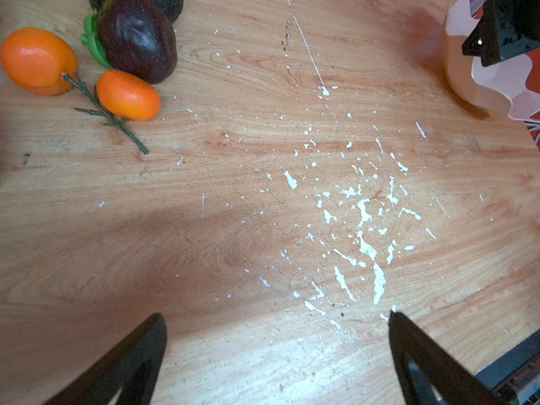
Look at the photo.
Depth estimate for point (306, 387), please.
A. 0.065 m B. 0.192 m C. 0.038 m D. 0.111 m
B

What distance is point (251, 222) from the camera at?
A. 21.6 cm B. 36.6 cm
A

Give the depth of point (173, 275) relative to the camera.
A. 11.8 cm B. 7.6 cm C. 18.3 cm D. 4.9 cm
C

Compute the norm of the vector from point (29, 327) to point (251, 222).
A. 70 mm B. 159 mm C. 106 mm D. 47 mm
B

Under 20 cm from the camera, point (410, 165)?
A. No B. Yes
A

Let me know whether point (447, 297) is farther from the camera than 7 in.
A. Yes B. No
A

